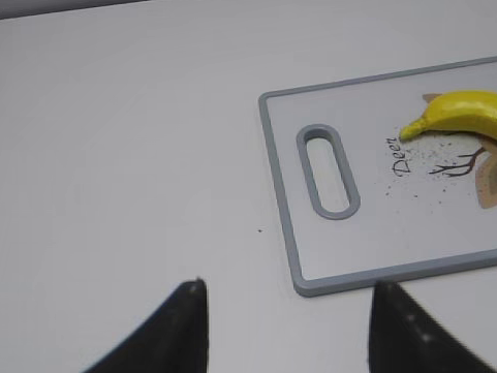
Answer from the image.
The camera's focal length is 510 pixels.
Q1. For my lab report, what is the width of the grey handle at (314, 131)? (Unit: cm)
A1. 4.1 cm wide.

Q2. Do you think the board at (440, 204) or the grey handle at (314, 131) is closer to the camera?
A2. The board, it seems.

